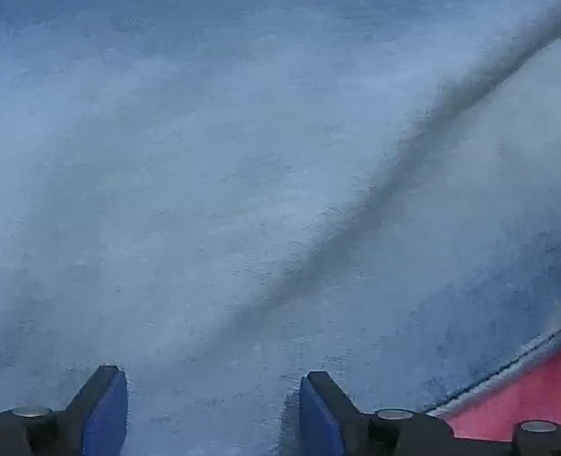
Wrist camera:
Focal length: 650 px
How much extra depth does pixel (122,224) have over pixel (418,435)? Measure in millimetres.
65 millimeters, approximately.
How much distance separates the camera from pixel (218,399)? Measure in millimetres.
I'd estimate 154 millimeters.
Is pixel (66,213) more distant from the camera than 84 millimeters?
Yep
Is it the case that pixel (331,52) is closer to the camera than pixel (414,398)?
Nope
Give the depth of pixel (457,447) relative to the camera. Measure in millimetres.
It's roughly 97 millimeters from the lens.
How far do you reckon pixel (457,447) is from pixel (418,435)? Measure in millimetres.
It comes to 7 millimeters.
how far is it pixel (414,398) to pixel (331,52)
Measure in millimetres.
Just about 103 millimeters.
